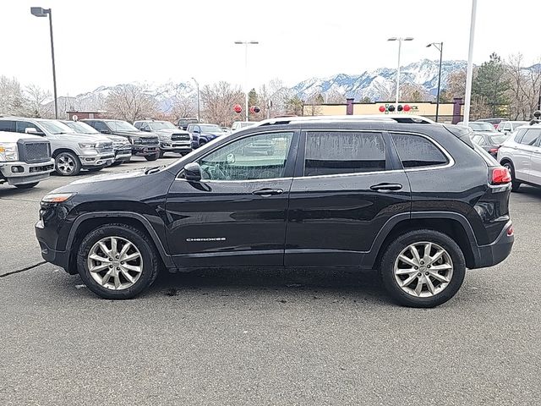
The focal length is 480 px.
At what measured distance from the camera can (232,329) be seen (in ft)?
13.3

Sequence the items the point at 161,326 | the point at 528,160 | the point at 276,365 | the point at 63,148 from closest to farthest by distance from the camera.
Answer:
the point at 276,365
the point at 161,326
the point at 528,160
the point at 63,148

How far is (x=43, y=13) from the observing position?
22.5 m

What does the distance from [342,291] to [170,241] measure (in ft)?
5.98

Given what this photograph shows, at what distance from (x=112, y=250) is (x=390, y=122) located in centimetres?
296

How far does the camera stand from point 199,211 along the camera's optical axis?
14.8ft

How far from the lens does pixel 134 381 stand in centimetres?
326

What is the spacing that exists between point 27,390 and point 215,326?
149 cm

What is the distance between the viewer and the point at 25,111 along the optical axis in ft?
189

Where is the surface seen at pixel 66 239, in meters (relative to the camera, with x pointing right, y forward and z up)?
(-1.99, 4.69, -0.36)

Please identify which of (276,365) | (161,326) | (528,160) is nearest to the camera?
(276,365)

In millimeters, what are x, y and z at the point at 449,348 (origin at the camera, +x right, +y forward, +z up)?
(1380, 3721, -1126)

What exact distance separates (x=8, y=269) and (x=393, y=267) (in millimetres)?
4366

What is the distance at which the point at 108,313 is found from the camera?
4.38 m

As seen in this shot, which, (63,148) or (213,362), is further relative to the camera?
(63,148)

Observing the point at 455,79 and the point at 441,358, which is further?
the point at 455,79

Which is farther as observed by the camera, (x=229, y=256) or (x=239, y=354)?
(x=229, y=256)

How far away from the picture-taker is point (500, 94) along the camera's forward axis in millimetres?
63969

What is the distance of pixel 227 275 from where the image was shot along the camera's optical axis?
5461 millimetres

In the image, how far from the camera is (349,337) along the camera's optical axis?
12.9ft

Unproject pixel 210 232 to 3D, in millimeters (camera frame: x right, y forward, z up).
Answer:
(-562, 4547, -275)

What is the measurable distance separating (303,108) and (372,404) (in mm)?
62074

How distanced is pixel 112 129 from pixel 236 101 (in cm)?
4319
